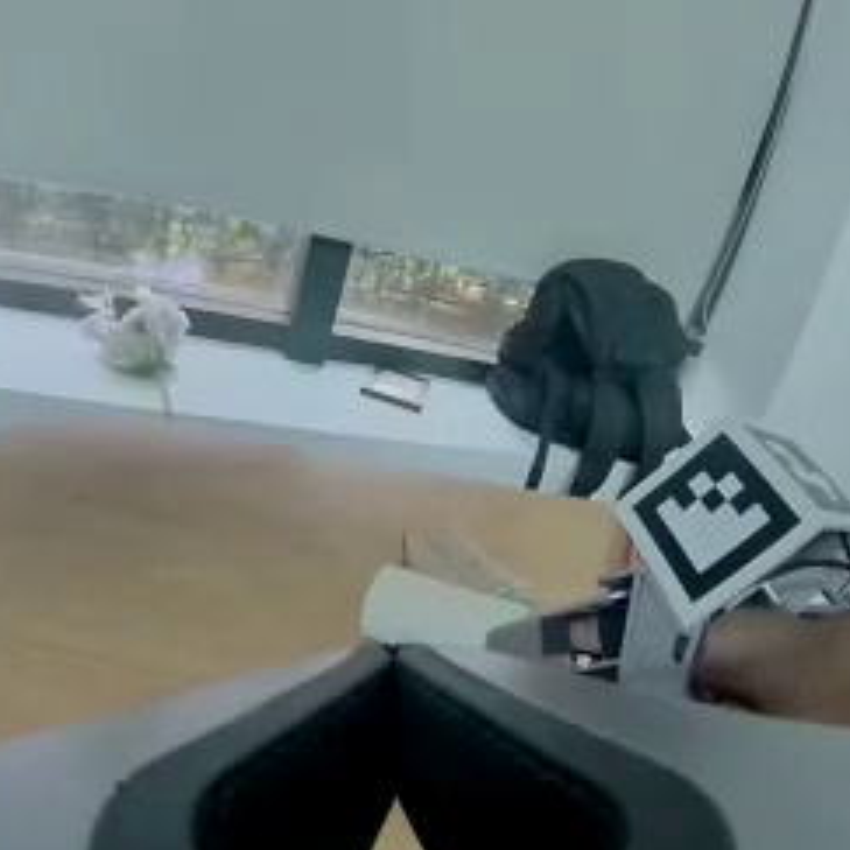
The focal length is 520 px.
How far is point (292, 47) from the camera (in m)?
0.689
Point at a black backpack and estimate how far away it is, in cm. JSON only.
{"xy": [592, 355], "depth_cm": 87.8}
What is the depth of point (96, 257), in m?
0.898
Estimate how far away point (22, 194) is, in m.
0.804
